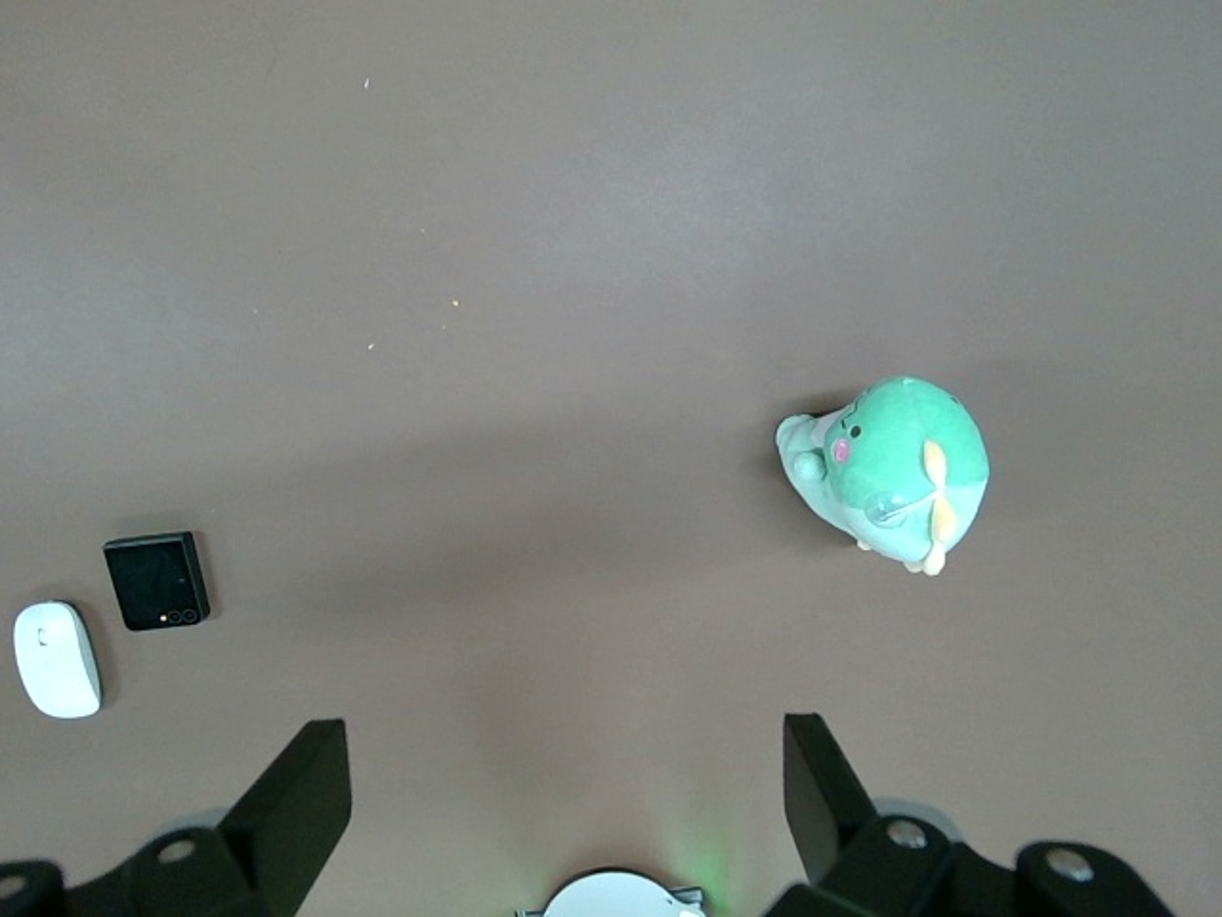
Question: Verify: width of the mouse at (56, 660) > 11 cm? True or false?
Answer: False.

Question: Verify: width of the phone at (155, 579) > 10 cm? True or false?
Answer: False.

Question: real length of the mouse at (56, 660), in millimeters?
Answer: About 113 mm.

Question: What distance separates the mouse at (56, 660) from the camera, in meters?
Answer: The mouse at (56, 660) sits about 0.659 m away.

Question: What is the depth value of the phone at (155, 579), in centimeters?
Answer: I'd say 64.9 cm.

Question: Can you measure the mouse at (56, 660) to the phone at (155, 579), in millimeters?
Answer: It's about 122 mm.

